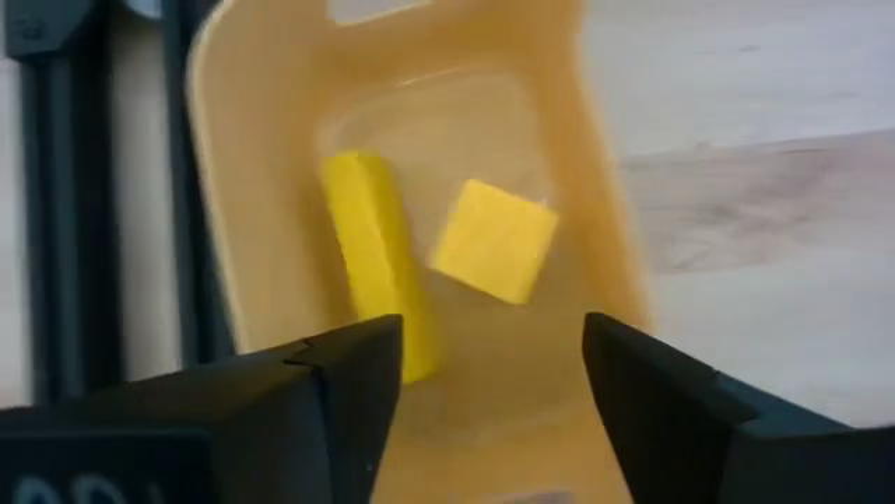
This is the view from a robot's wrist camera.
From the lens, the yellow block located at 492,247 is about 13.1 centimetres away.
In the end effector frame, the vertical misalignment between the approach axis and the yellow block located at 492,247 is 1.3 centimetres up.
